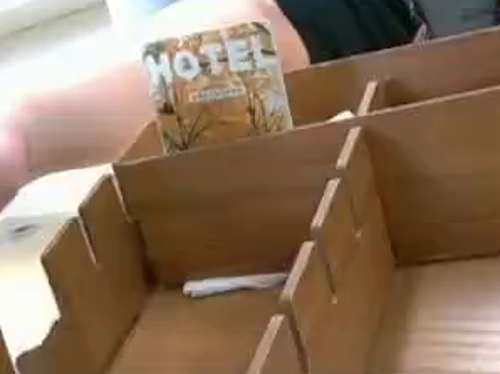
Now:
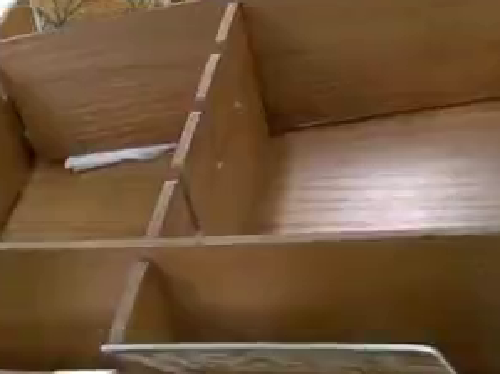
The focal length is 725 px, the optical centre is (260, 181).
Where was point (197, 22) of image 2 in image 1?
[318, 147]
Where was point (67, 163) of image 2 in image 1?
[185, 288]
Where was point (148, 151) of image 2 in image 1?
[266, 279]
